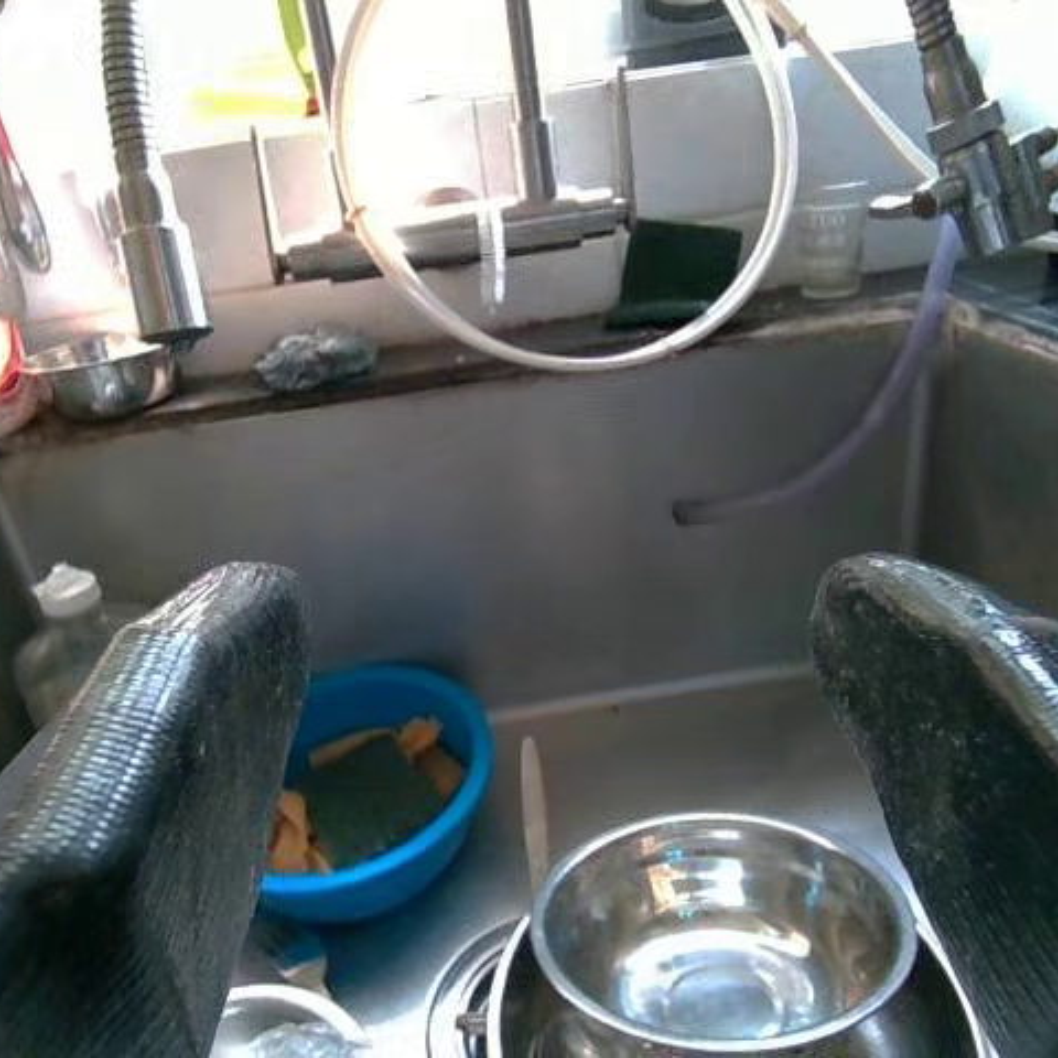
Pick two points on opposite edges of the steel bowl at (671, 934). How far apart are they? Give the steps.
True span ≈ 14.6 cm
Edges: (532, 934), (915, 934)
Span in pixels = 915 − 532 = 383 px
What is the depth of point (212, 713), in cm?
7.1
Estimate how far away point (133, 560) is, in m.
0.494
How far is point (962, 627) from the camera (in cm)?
7.3
